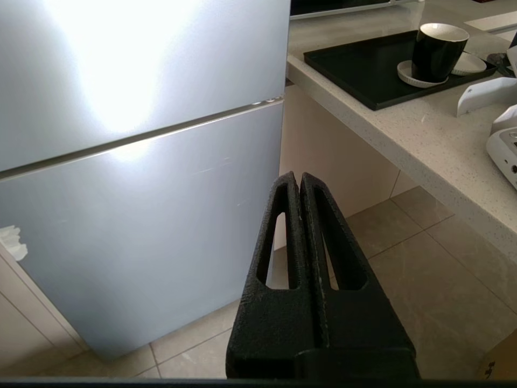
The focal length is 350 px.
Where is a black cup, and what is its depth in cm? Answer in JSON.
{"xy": [441, 38], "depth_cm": 66.8}
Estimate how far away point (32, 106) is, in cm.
52.4
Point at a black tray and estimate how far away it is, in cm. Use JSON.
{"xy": [357, 63], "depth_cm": 75.9}
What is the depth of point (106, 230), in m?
0.74
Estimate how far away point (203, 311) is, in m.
1.17
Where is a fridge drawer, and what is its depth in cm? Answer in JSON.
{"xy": [137, 216], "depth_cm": 76.3}
